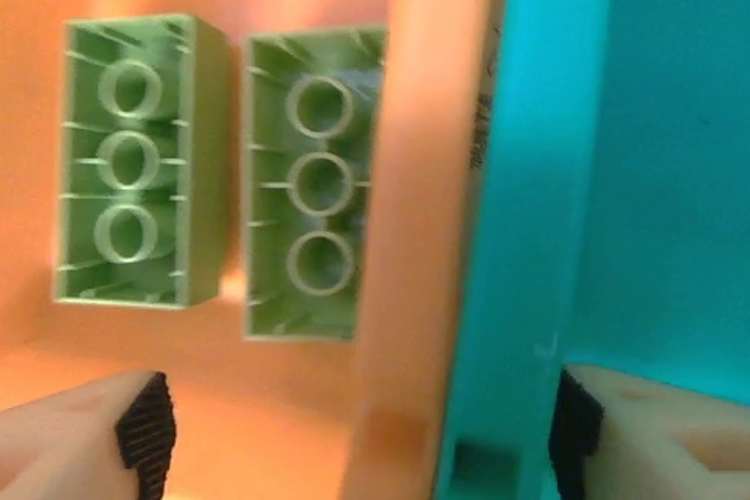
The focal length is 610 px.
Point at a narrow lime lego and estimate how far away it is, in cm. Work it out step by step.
Position in the image: (145, 230)
Edge pixels: (140, 305), (151, 17)
Span in pixels = sqrt((151 - 140)^2 + (305 - 17)^2) = 288 px
True span ≈ 6.3 cm
Distance from the camera = focal length * true span / span in pixels = 610 * 6.3 / 288 = 13.3 cm
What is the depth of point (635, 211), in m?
0.128
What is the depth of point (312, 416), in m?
0.142
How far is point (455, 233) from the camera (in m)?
0.064
